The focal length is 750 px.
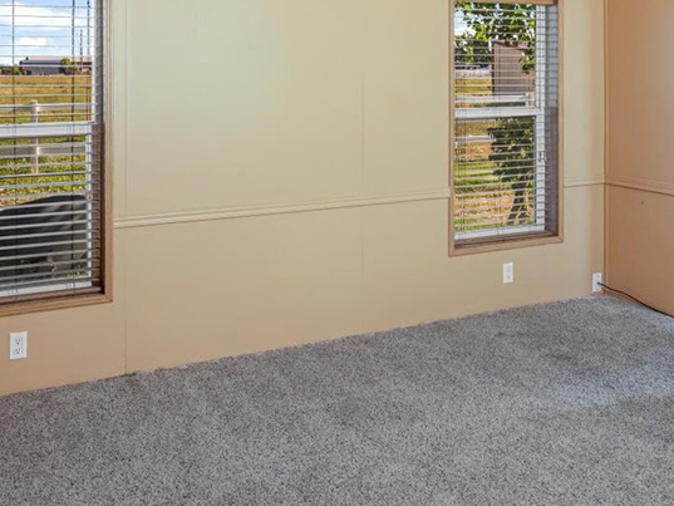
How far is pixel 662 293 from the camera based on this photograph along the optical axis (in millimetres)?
4479

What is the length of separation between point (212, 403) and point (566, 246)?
2.55 meters

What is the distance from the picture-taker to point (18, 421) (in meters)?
3.19

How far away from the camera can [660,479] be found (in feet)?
8.65

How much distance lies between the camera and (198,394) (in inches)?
135

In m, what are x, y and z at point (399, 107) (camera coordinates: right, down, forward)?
(0.35, -0.82, 4.18)

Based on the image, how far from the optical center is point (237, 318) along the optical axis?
3.93 metres

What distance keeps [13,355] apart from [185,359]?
0.79 meters

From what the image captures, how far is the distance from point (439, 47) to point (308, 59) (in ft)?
2.70

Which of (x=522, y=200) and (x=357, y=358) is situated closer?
(x=357, y=358)

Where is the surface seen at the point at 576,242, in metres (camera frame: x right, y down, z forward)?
(1.53, -0.07, 4.80)

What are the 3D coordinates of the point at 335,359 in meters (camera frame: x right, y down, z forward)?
(-0.01, 0.53, 3.86)

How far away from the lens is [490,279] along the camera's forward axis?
4589mm

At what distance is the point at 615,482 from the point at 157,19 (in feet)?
9.08

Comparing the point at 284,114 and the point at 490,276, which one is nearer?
the point at 284,114

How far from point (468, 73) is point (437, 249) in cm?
107

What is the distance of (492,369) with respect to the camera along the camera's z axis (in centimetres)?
368

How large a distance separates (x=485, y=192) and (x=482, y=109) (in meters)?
0.51

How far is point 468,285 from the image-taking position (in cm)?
453

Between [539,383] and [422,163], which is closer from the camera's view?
[539,383]

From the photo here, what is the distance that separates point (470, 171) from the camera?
456 centimetres
